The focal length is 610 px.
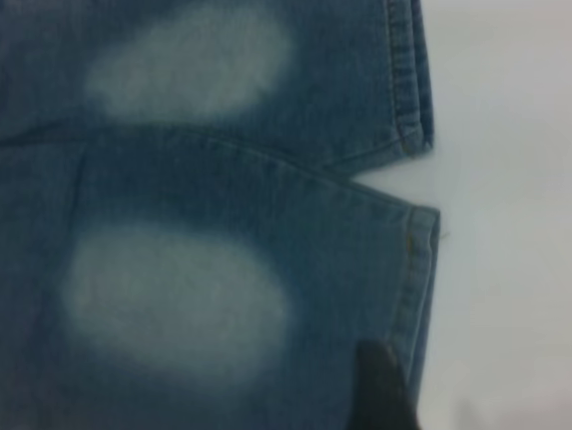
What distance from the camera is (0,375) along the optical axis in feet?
1.35

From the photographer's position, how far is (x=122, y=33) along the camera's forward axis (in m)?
0.48

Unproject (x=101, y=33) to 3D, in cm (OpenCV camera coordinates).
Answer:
(-14.8, -14.5, 48.8)

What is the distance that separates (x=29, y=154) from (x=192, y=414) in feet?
0.76

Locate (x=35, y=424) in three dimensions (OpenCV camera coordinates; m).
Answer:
(-0.164, 0.137, 0.396)

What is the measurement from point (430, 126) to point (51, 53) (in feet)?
1.00

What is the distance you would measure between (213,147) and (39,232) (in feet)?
0.46

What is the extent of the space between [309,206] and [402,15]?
0.515ft

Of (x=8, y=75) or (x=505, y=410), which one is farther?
(x=8, y=75)

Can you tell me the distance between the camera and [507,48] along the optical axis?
416mm

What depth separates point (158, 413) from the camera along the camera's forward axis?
14.98 inches

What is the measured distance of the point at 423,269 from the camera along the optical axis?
0.38 metres

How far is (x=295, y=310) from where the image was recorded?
0.38 m

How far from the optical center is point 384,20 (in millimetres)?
440

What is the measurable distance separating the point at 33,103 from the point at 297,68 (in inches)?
8.34

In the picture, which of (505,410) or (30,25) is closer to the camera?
(505,410)

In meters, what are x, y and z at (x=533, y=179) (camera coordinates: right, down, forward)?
(0.154, -0.022, 0.385)

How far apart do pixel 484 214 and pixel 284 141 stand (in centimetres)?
14.0

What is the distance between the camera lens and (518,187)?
385 millimetres

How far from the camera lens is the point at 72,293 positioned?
1.369ft
